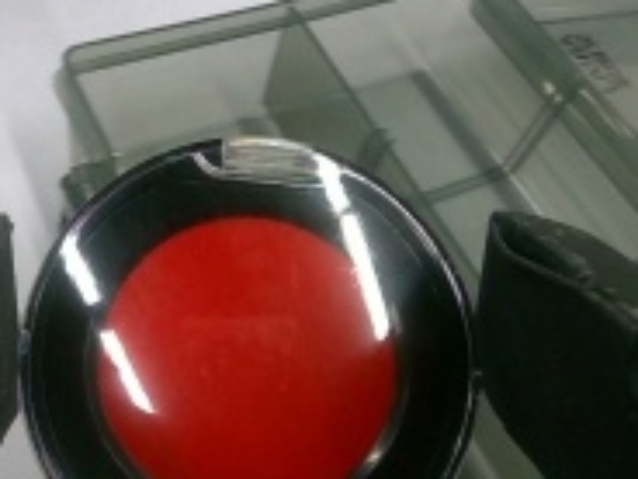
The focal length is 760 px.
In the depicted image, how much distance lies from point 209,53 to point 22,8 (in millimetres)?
82

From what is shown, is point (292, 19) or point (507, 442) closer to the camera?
point (507, 442)

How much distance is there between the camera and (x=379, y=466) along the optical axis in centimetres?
8.9

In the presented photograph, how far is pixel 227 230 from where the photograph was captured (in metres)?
0.09

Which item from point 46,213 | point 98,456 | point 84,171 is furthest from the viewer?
point 46,213

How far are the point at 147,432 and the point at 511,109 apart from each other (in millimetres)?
187

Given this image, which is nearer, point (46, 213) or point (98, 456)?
point (98, 456)

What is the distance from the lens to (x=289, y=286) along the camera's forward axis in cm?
9.2

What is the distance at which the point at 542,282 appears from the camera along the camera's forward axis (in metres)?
0.09

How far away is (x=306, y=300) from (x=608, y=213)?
0.518 feet

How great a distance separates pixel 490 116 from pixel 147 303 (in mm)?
185

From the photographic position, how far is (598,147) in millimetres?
224

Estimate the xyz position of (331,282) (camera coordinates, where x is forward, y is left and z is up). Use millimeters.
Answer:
(93, -1, -5)

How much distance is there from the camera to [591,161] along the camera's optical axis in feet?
0.75

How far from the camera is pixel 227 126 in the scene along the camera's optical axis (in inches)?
8.97

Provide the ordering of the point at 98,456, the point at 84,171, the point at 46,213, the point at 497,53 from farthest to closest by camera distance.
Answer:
the point at 497,53 > the point at 46,213 > the point at 84,171 > the point at 98,456

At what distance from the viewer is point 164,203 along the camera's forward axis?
0.09 metres

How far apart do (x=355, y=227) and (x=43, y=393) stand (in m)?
0.04

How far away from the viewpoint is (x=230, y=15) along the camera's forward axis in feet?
0.65

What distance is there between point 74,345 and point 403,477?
42 millimetres

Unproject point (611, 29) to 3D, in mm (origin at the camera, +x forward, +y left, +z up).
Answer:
(291, -101, 74)

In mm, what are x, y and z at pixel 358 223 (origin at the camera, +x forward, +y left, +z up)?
(95, -4, 2)

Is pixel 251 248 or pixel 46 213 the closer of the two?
pixel 251 248
